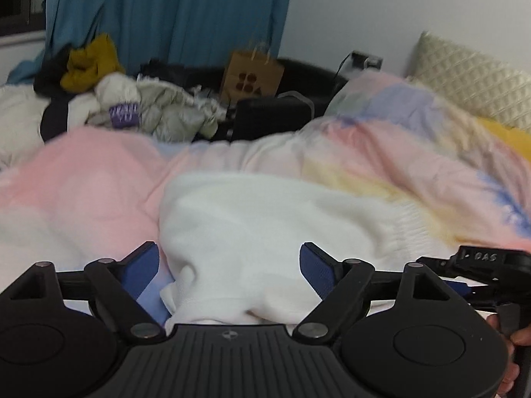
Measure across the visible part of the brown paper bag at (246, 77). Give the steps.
Real span ≈ 31.2 cm
Edge pixels: (224, 71), (277, 86)
Span in pixels = √((277 − 224)² + (86 − 71)²) = 55 px
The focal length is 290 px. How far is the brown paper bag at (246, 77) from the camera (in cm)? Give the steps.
Depth = focal length × real span / span in pixels = 290 × 31.2 / 55 = 164.5 cm
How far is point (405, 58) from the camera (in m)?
1.13
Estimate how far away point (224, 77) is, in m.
1.56
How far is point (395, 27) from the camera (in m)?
1.12
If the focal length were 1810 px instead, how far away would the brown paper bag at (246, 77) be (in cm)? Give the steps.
Depth = focal length × real span / span in pixels = 1810 × 31.2 / 55 = 1026.8 cm
